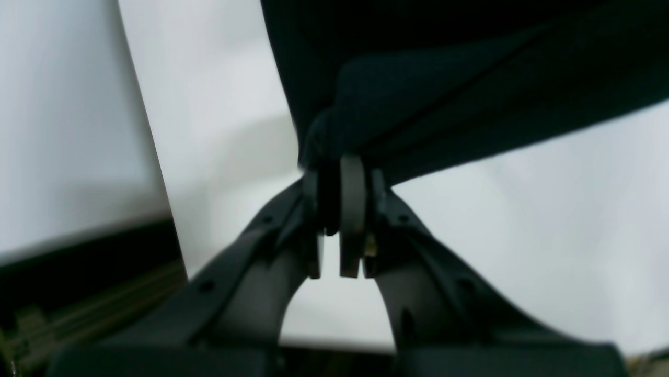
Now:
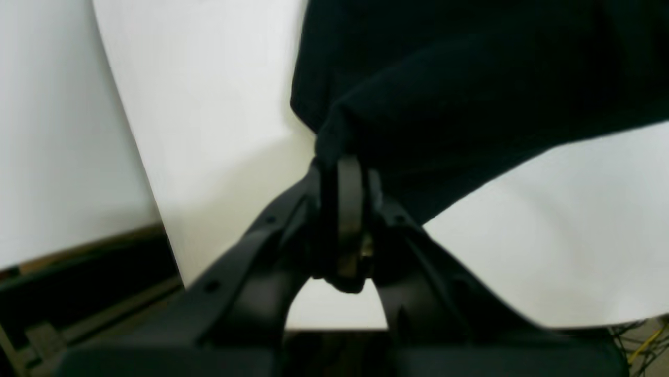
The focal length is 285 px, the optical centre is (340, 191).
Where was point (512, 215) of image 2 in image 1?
[510, 233]
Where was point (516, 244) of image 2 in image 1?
[511, 259]
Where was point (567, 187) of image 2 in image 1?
[563, 210]
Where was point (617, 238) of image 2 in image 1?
[604, 261]
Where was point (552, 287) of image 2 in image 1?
[541, 301]
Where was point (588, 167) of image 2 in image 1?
[584, 194]
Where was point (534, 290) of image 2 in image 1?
[524, 302]
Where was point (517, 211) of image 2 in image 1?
[515, 229]
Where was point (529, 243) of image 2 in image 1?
[524, 259]
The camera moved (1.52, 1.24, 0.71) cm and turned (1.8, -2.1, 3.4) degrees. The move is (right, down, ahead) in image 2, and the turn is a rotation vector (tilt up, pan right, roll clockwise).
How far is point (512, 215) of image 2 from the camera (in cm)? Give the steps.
Match in image 1: (510, 233)
Lens distortion: small
Corrected for the turn = (510, 233) rotated by (-1.8, 2.1, -3.4) degrees = (528, 232)
Shift in y = 232 − 215 = 17 px
Pixels from centre = 232 − 191 = 41 px
Depth = (focal length × move down − pixels from centre × move ahead) / shift = (285 × 1.24 − 41 × 0.71) / 17 = (353.4 − 29.11) / 17 = 324.29 / 17 = 19.1 cm
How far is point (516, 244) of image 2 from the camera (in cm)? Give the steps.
Match in image 1: (511, 259)
Lens distortion: small
Corrected for the turn = (511, 259) rotated by (-1.8, 2.1, -3.4) degrees = (531, 259)
Shift in x = 531 − 516 = 15 px
Pixels from centre = 531 − 340 = 191 px
Depth = (focal length × move right − pixels from centre × move ahead) / shift = (285 × 1.52 − 191 × 0.71) / 15 = (433.2 − 135.61) / 15 = 297.59 / 15 = 19.8 cm
